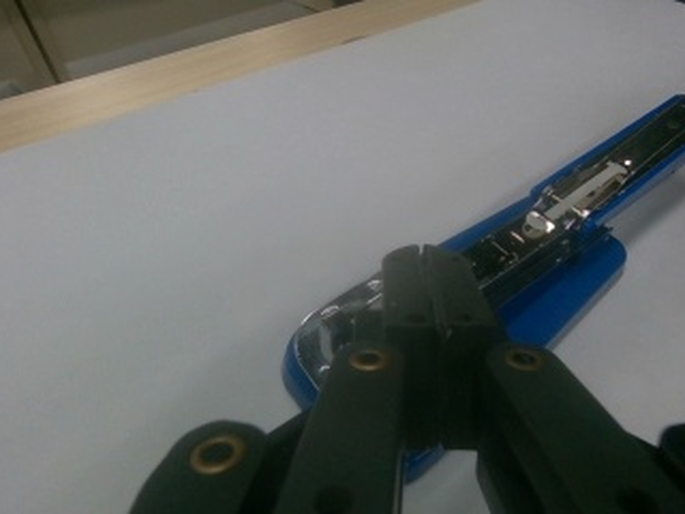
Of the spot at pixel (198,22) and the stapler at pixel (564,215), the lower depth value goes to the stapler at pixel (564,215).
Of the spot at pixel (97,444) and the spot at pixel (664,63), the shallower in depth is the spot at pixel (97,444).
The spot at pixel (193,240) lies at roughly 194 millimeters from the camera.
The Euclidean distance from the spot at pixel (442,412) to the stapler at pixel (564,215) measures 109 millimeters.
